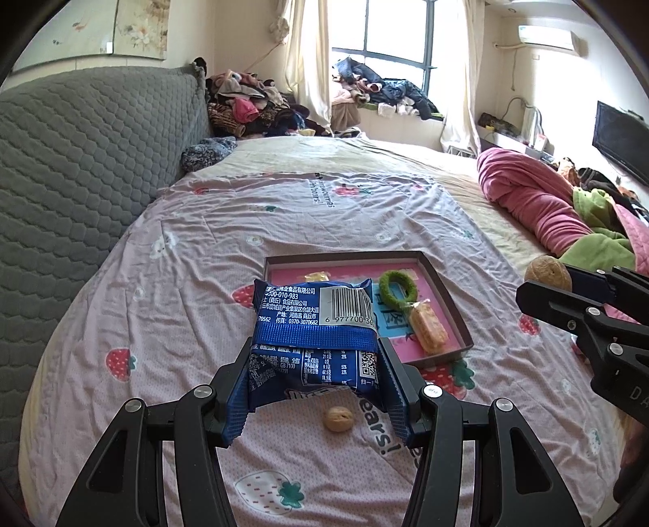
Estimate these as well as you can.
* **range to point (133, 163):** 592 millimeters
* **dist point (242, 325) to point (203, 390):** 303 millimeters
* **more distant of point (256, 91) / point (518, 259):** point (256, 91)
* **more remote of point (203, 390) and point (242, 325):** point (242, 325)
